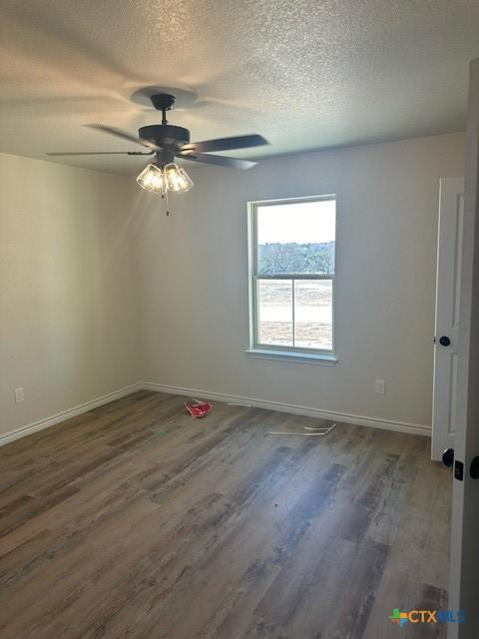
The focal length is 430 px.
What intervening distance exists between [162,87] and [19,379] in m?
2.81

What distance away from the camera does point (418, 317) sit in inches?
140

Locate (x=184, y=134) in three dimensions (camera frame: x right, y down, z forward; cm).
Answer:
(-30, -101, 234)

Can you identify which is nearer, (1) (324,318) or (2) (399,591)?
(2) (399,591)

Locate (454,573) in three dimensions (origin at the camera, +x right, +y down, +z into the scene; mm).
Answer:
(612, 723, 1223)

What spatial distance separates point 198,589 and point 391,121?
304 centimetres

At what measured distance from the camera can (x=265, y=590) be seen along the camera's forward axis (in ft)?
6.57

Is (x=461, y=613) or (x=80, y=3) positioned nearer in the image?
(x=461, y=613)

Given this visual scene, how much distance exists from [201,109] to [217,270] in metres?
1.99

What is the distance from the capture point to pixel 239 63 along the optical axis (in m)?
2.01

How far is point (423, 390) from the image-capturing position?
3.63 m

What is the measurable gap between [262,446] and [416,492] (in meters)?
1.21

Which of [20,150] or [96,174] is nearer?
[20,150]

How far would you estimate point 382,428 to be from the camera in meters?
3.82

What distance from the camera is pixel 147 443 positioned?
364cm

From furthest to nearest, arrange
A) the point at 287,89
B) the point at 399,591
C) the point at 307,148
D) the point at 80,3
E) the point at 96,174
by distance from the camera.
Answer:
the point at 96,174
the point at 307,148
the point at 287,89
the point at 399,591
the point at 80,3

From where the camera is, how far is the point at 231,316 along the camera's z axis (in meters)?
4.46

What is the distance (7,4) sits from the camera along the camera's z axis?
1526 mm

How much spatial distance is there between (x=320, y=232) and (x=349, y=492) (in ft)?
7.41

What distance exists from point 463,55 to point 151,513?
2944 millimetres

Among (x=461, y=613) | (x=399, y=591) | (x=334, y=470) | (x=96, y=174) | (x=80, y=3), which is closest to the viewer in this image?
(x=461, y=613)

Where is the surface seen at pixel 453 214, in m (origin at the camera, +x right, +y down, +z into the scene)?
(1.45, -0.71, 2.90)

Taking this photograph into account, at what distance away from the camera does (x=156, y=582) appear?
6.77ft
